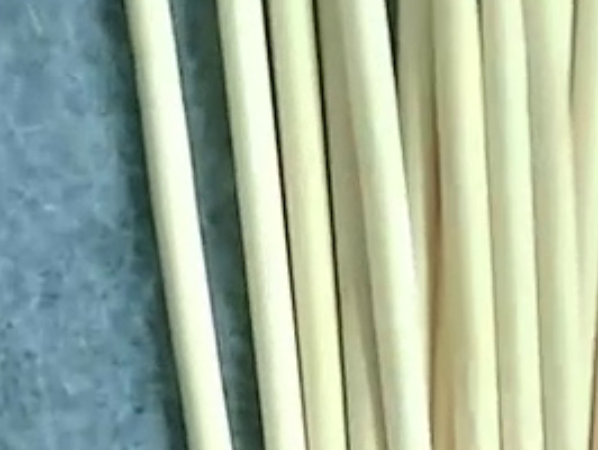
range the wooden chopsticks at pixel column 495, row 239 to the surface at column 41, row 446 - 2.7 inches.
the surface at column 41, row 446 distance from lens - 5.3 inches.
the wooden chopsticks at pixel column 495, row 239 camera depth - 5.6 inches.
